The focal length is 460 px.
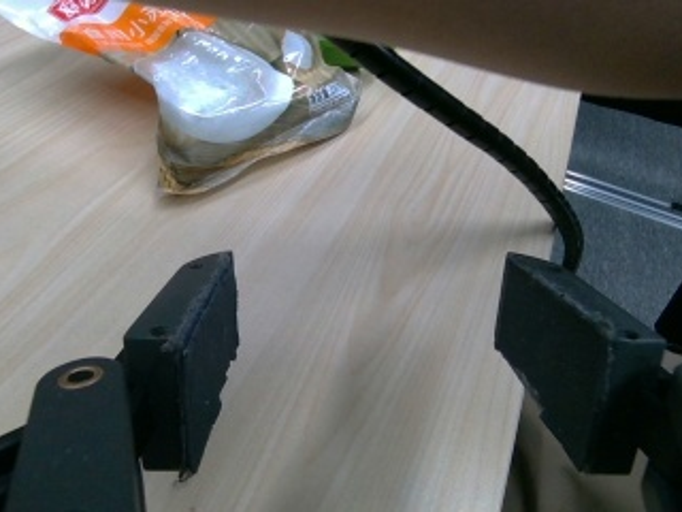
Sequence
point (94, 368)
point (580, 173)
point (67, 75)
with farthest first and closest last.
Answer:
point (580, 173) > point (67, 75) > point (94, 368)

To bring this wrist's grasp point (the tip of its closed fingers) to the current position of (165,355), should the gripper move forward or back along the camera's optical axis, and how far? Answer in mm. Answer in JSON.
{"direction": "back", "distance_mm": 44}

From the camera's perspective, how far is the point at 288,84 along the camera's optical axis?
0.271 m

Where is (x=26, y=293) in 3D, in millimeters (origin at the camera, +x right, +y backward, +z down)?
(-142, -203, 17)

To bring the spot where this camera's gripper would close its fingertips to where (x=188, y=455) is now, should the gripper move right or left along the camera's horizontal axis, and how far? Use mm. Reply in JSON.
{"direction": "left", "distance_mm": 31}

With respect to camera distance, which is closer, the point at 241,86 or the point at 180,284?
the point at 180,284

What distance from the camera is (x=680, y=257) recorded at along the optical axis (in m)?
1.205

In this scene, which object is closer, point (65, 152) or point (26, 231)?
point (26, 231)

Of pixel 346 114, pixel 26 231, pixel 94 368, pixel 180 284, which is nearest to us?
pixel 94 368

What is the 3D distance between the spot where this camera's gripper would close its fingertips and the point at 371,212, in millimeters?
147

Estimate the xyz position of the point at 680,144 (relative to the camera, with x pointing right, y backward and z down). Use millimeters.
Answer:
(1119, -1543, -369)

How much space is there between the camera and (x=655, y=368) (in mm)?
71

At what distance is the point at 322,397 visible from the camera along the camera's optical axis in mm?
186

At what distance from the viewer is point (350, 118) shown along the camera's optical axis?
0.298 meters

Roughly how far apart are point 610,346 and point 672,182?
65.39 inches

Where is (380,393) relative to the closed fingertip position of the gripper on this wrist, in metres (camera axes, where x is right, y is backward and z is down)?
(0.010, -0.076, 0.049)

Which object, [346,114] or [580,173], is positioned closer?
[346,114]

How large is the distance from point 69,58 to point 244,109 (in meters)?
0.171

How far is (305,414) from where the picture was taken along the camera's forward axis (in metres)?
0.181

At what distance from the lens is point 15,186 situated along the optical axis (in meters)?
0.243

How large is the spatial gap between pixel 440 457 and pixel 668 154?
1713 millimetres

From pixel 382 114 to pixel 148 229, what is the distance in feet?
0.571

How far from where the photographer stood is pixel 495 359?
205mm

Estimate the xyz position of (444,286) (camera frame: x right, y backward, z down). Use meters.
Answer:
(0.050, -0.228, 0.015)

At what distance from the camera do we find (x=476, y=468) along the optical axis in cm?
17.5

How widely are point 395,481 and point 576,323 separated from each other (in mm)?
116

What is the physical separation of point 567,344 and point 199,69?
0.252 m
